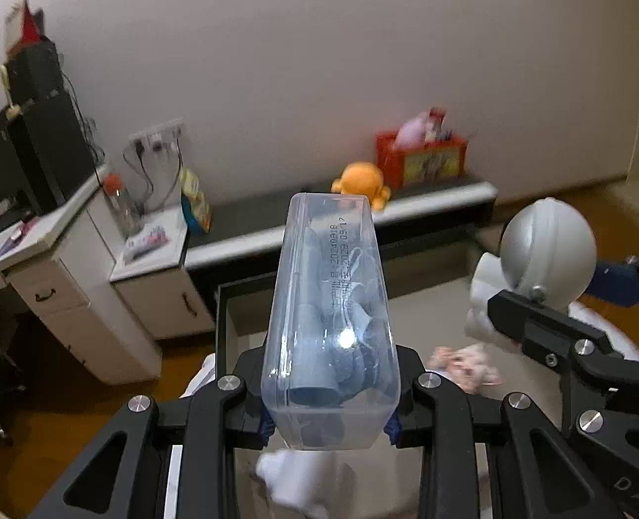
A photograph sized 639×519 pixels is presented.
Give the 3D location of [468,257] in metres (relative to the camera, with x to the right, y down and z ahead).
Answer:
(0.167, -0.001, 0.313)

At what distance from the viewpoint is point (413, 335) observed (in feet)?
0.923

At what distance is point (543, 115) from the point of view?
122.2 centimetres

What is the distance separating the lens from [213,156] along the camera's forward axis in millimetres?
1080

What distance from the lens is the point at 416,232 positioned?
1040 millimetres

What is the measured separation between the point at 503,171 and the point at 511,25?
0.804 metres

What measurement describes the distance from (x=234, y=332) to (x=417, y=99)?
46.79 inches

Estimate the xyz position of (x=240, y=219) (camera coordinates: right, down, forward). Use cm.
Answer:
(-29.2, -14.8, 109.0)

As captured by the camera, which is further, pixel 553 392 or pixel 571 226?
pixel 553 392

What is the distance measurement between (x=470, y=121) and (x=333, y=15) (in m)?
0.790

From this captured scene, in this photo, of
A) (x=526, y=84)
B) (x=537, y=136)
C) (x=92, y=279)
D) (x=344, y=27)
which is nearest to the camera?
(x=92, y=279)

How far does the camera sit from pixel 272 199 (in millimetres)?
1167

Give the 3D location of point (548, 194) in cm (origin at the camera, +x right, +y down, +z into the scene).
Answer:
(153.0, -41.8, 157.8)

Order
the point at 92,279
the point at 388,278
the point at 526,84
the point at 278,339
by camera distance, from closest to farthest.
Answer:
1. the point at 278,339
2. the point at 388,278
3. the point at 92,279
4. the point at 526,84

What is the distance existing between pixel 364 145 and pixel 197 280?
0.833m

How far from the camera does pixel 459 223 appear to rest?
105.9 cm

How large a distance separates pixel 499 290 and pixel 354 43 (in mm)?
1139

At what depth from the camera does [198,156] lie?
3.495 feet

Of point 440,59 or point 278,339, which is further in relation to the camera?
point 440,59

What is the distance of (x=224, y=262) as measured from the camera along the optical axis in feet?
3.106

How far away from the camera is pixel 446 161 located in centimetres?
105.8

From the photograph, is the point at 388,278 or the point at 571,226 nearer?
the point at 571,226

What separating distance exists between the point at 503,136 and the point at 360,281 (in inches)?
64.66
